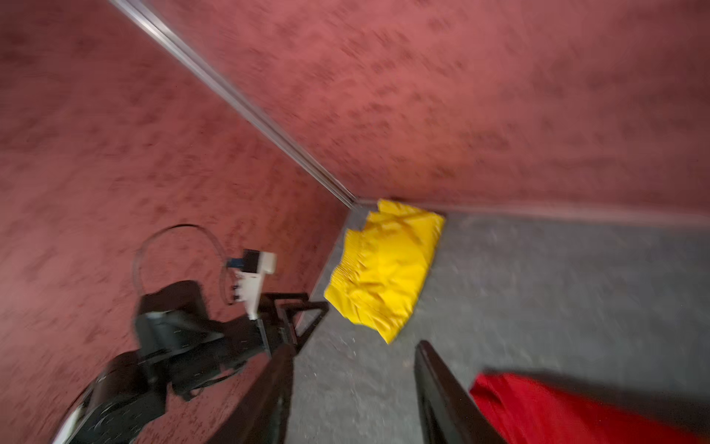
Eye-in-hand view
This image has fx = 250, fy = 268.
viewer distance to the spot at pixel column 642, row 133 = 0.301 metres
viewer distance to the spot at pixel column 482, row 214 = 0.579 metres
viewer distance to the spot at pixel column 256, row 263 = 0.362 metres
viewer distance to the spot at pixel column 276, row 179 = 0.786 metres
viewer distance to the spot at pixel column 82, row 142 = 0.512 metres
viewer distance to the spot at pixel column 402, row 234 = 0.636 metres
